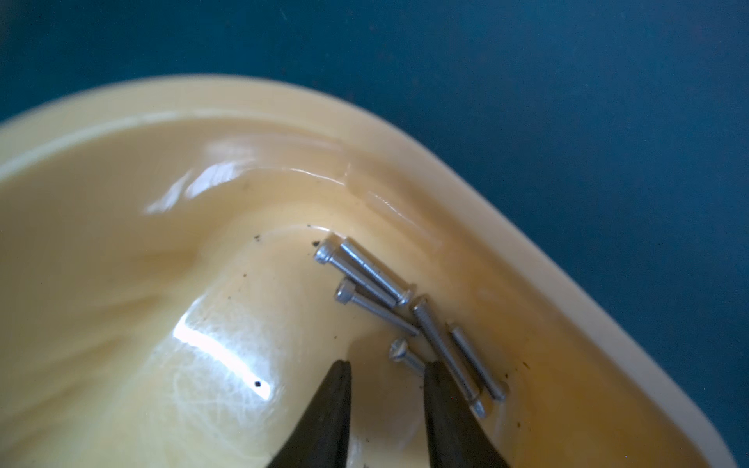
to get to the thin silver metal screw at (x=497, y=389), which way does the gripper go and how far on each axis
It's 4.8 cm right, 1.2 cm down and 0.6 cm forward.

